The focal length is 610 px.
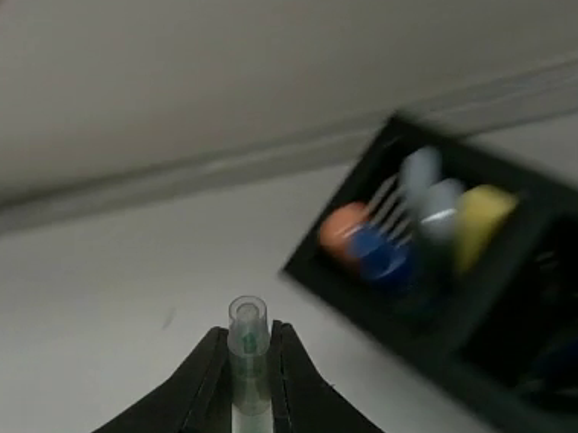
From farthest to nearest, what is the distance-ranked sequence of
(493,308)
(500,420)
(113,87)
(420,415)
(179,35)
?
(113,87) → (179,35) → (420,415) → (493,308) → (500,420)

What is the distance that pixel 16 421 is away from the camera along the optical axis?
1.821ft

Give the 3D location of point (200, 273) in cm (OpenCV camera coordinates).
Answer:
(-7.7, 5.0, 51.8)

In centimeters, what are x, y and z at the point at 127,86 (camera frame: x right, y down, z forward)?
(-13.2, -10.5, 49.6)

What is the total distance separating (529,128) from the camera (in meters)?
0.424

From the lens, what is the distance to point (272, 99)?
1.663ft

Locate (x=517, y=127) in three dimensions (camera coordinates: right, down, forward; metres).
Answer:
(0.160, -0.062, 0.431)

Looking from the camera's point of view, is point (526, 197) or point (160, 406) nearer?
point (160, 406)

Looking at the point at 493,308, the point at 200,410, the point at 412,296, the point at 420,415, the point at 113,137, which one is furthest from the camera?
the point at 113,137

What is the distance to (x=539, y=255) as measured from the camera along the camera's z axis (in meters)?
0.263

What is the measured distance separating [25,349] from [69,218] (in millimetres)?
147

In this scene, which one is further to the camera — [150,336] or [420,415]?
[150,336]

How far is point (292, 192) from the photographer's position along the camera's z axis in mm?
505

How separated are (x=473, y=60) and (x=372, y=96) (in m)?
0.083

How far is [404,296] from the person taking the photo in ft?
0.946

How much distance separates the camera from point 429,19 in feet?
1.357

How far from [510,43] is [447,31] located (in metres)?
0.048

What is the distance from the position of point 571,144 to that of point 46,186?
0.556m

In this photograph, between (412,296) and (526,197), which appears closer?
(526,197)

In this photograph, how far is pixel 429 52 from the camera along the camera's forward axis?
1.462 ft

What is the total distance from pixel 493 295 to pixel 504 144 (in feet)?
0.663

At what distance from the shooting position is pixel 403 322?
269mm

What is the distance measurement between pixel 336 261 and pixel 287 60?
0.675ft
